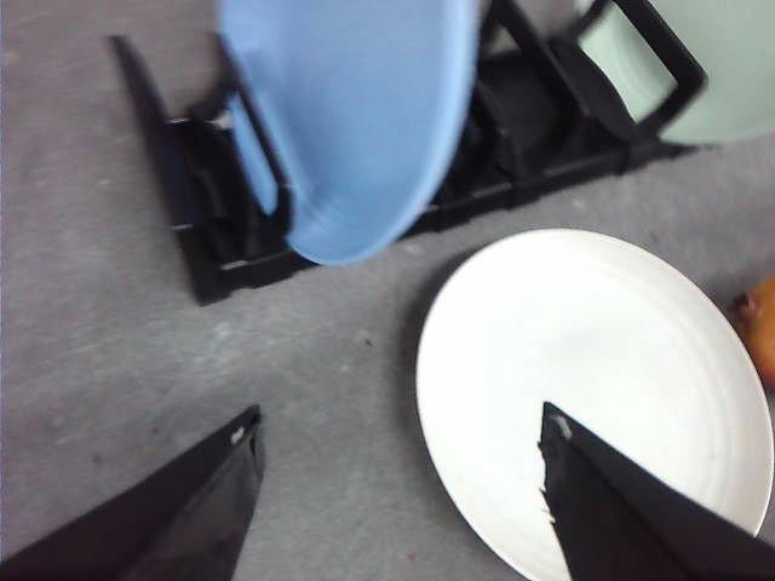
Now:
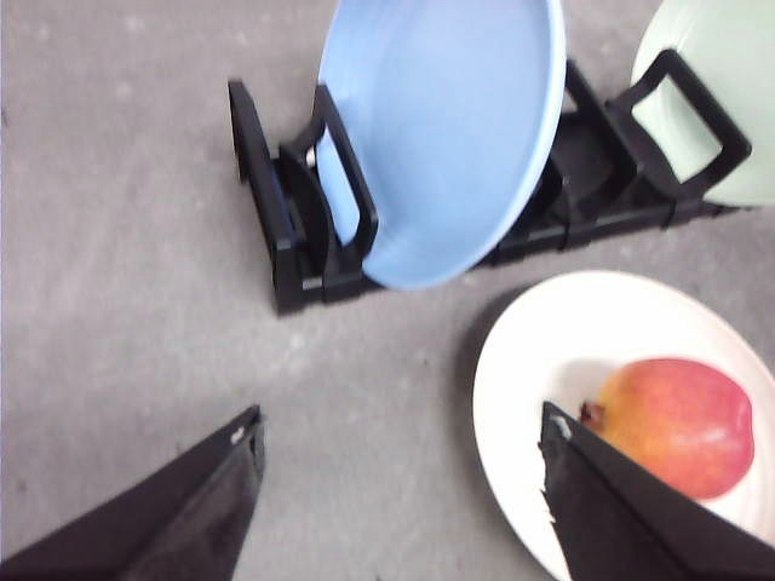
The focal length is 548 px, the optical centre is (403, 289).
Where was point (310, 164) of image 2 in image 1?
[221, 129]
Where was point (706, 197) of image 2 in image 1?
[663, 138]
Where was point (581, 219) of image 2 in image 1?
[529, 172]
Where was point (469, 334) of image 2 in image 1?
[413, 308]
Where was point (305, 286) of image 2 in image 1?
[227, 267]
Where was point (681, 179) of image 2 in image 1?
[636, 119]
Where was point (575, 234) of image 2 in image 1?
[524, 188]
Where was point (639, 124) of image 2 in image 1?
[590, 58]
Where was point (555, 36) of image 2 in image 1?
out of view
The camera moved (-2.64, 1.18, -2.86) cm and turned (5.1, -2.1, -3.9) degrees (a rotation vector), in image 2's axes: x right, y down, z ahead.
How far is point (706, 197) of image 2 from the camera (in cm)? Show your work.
Match in image 1: (663, 138)
Lens distortion: small
With the camera's turn undone = (663, 138) rotated by (-5.1, 2.1, 3.9) degrees = (691, 206)
Parallax in x = 691 − 706 = -15 px
Pixels from centre = 691 − 403 = 288 px
Depth = (focal length × move right − pixels from centre × move ahead) ÷ parallax = (548 × (-2.64) − 288 × (-2.86)) ÷ (-15) = (-1446.72 − (-823.68)) ÷ (-15) = -623.04 ÷ (-15) = 41.5 cm
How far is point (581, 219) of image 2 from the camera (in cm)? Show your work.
Match in image 1: (529, 172)
Lens distortion: small
With the camera's turn undone = (529, 172) rotated by (-5.1, 2.1, 3.9) degrees = (554, 231)
Parallax in x = 554 − 581 = -27 px
Pixels from centre = 554 − 403 = 151 px
Depth = (focal length × move right − pixels from centre × move ahead) ÷ parallax = (548 × (-2.64) − 151 × (-2.86)) ÷ (-27) = (-1446.72 − (-431.86)) ÷ (-27) = -1014.86 ÷ (-27) = 37.6 cm
